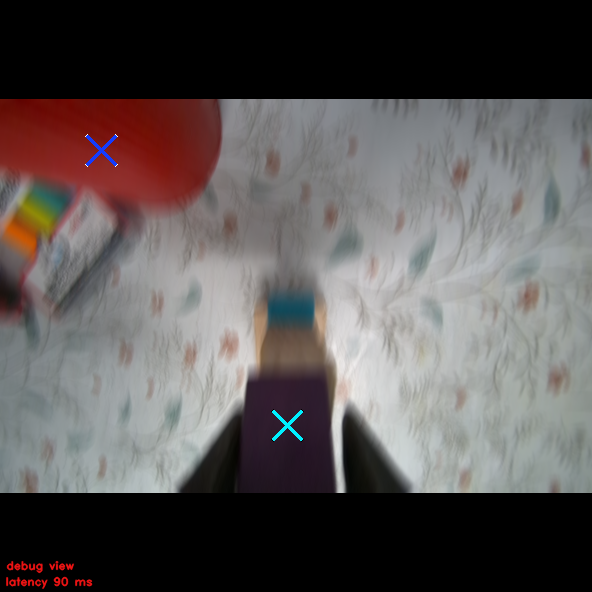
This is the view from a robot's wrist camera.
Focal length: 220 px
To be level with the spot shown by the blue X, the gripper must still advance 0.045 m.
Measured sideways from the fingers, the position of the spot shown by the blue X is 0.077 m to the left.
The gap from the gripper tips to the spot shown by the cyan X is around 0.023 m.
